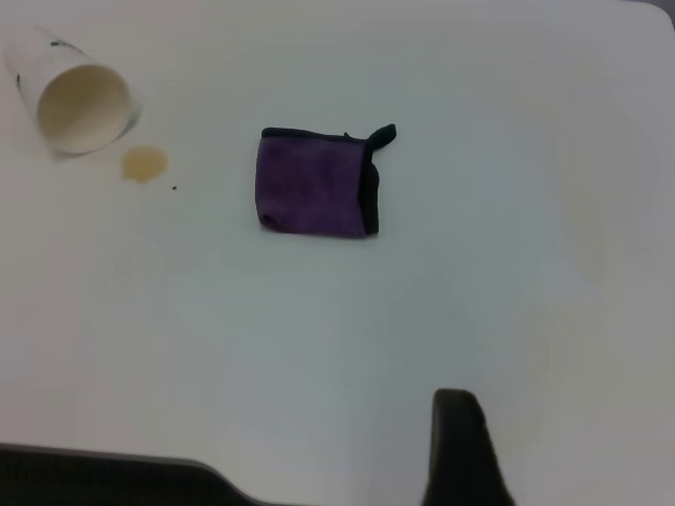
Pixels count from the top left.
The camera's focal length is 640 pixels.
The purple microfibre rag located at 317,181 is how far from the camera? A rough figure will do. Answer in a sentence.
=> I'd estimate 0.57 metres.
How wide does the hand have to open to take the tea stain? A rough figure will do. Tell me briefly.
=> Probably around 0.04 metres.
